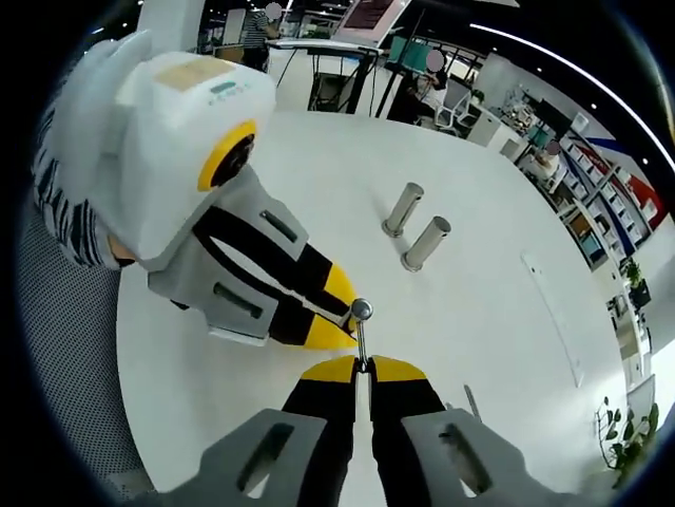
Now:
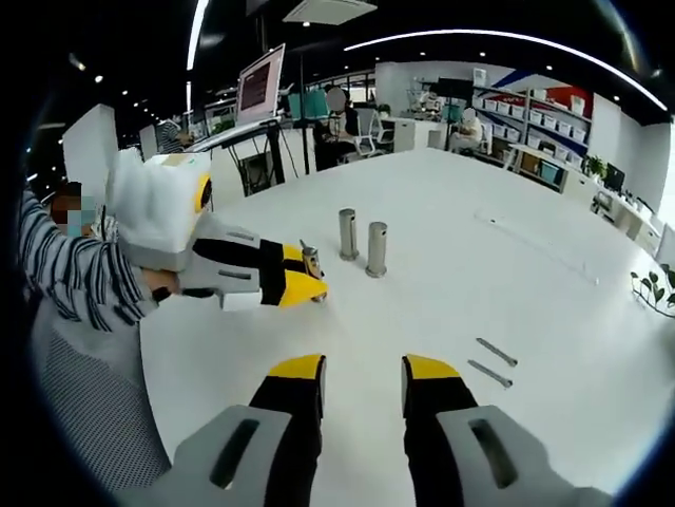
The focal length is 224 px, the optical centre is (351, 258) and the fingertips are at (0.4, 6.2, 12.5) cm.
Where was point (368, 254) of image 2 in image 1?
[414, 242]
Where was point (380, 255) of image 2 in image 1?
[426, 251]
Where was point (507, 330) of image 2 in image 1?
[490, 387]
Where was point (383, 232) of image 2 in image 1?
[444, 234]
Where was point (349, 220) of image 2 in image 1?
[414, 198]
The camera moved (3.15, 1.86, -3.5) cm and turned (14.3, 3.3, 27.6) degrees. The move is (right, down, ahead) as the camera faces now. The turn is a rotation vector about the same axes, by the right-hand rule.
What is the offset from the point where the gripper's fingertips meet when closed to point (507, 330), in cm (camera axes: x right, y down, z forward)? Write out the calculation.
Same point in image 1: (490, 387)
Lens distortion: too large to triangulate
Depth ~ 18.9 cm
Right of the camera ~ 16.8 cm
Down from the camera ~ 7.7 cm
From the fingertips = (right, down, depth) - fingertips = (16.8, 7.7, 18.9) - (0.4, 6.2, 12.5) = (16.4, 1.5, 6.4) cm
Between the fingers? no
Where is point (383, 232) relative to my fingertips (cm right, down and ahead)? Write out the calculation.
Same point in image 1: (444, 234)
Lens distortion: too large to triangulate
Depth ~ 23.6 cm
Right of the camera = (x - centre x) * depth / focal length = (383 - 351) * 23.6 / 224 = 3.4 cm
Down from the camera = (y - centre y) * depth / focal length = (232 - 258) * 23.6 / 224 = -2.7 cm
From the fingertips = (right, down, depth) - fingertips = (3.4, -2.7, 23.6) - (0.4, 6.2, 12.5) = (3.0, -8.9, 11.1) cm
Between the fingers? no
